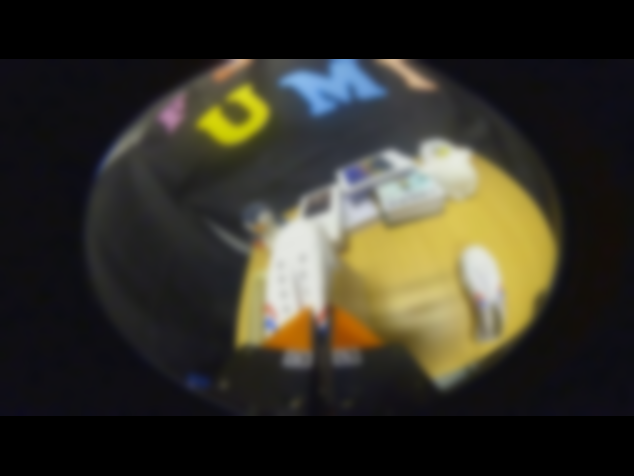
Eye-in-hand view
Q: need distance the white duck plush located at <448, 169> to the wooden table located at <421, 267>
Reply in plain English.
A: Close to 29.3cm.
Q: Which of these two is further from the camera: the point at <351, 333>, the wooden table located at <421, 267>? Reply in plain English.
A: the wooden table located at <421, 267>
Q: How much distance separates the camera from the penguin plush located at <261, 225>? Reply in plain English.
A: Maybe 48.0cm.
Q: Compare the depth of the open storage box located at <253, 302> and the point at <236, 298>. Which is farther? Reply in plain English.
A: The point at <236, 298> is further away.
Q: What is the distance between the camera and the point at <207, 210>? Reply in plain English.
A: That's 84.0cm.
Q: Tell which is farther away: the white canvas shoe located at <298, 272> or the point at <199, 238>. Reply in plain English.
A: The farther one is the point at <199, 238>.
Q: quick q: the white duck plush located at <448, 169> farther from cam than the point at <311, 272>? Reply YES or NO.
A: YES.
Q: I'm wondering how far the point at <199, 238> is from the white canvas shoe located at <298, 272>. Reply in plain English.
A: 101.1cm
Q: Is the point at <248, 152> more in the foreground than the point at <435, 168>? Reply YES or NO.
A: NO.
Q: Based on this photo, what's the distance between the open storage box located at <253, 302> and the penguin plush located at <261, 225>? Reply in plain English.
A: About 27.9cm.
